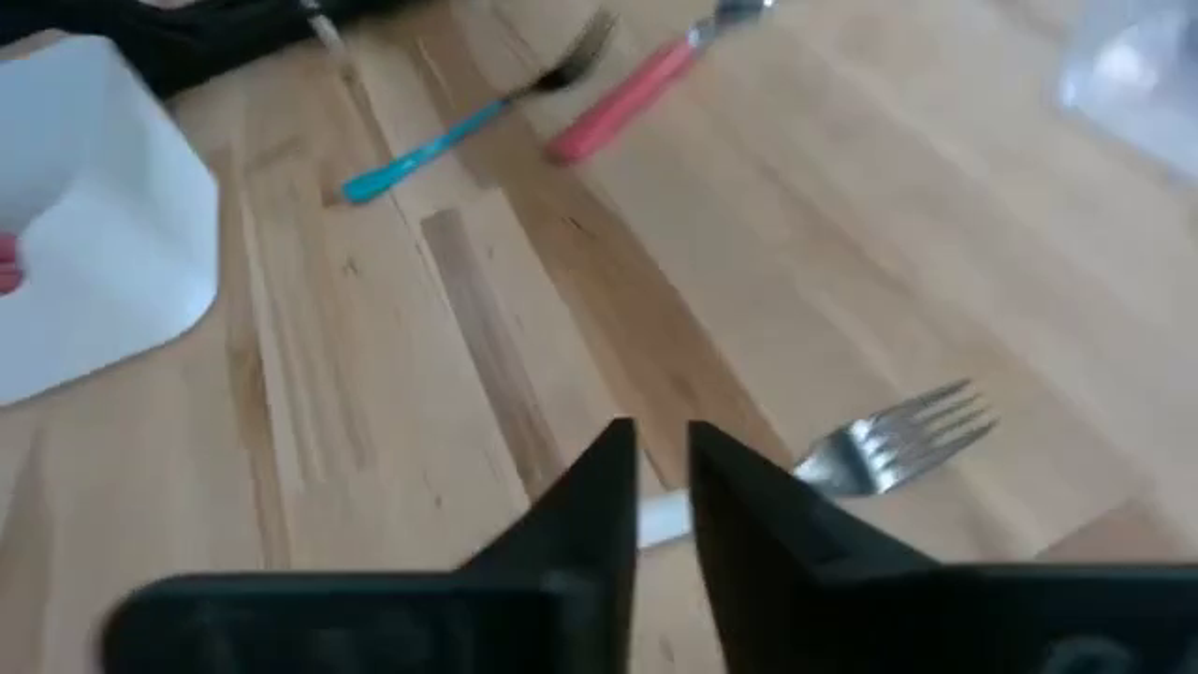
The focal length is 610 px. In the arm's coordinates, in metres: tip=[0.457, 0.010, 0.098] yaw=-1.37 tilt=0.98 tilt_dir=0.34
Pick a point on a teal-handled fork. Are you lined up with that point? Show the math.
Teal-handled fork: at (377, 180)
Spot straight below the gripper: (710, 574)
Offset right in the picture ≈ -0.155 m
Offset up in the picture ≈ 0.203 m
Picture right, in the arm's axes = (cos(yaw), sin(yaw)) = (cos(-1.37), sin(-1.37)) = (0.199, -0.980)
Picture up, in the arm's axes = (-sin(yaw), cos(yaw)) = (0.980, 0.199)
Move = offset right · picture right + offset up · picture up = -0.155 · (0.199, -0.980) + 0.203 · (0.980, 0.199) = (0.168, 0.192) m
Target = tip + move = (0.457, 0.010) + (0.168, 0.192) = (0.625, 0.202) m
Length of the move = √(0.168² + 0.192²) = 0.255 m
Lined up (within 0.02 m)? 0.255 ≥ 0.02, so no
